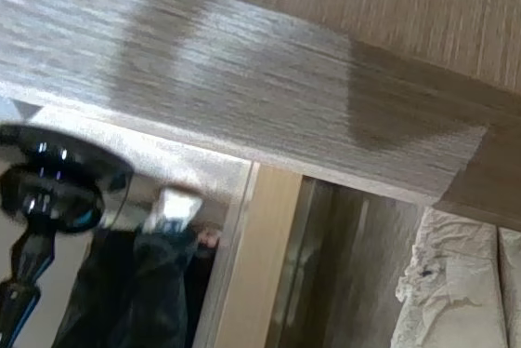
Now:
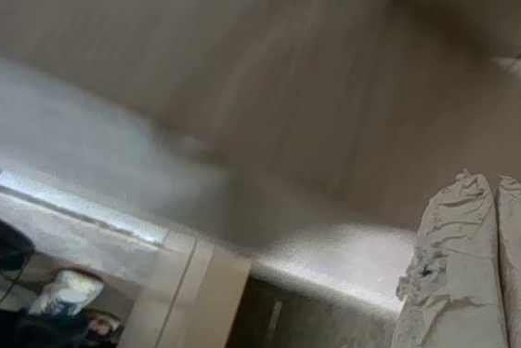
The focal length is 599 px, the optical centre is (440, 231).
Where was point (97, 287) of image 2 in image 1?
[197, 201]
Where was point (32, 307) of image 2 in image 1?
[145, 225]
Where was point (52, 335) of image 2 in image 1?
[166, 250]
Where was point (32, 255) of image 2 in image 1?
[133, 176]
